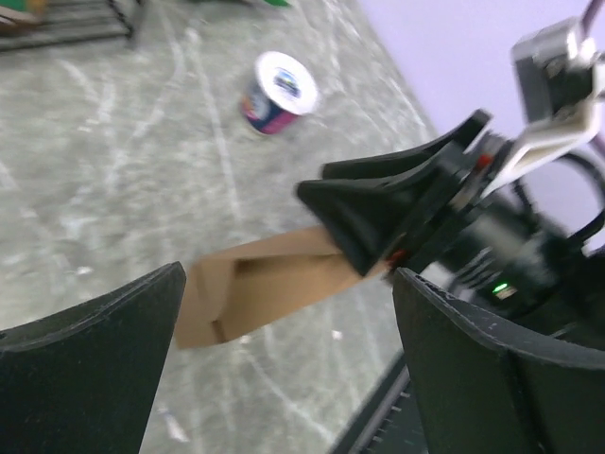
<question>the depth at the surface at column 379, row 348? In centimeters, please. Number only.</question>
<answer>41.8</answer>
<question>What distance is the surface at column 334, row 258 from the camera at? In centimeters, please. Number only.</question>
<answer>27.1</answer>
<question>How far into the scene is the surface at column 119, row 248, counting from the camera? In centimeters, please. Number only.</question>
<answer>29.6</answer>
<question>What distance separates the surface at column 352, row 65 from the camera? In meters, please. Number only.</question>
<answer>0.569</answer>
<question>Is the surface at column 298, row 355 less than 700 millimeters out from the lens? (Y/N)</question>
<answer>Y</answer>
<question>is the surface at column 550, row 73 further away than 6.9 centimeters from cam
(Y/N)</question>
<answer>Y</answer>
